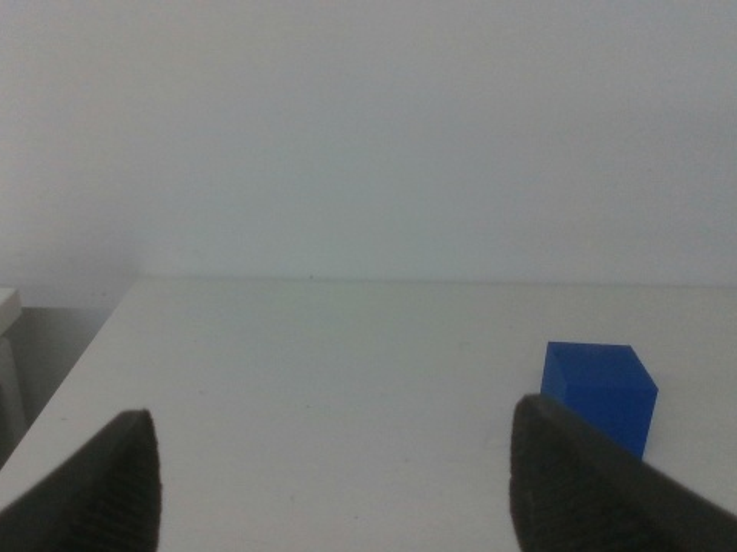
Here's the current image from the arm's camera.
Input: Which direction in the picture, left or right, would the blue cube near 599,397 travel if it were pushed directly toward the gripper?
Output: left
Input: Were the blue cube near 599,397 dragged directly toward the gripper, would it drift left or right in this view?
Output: left
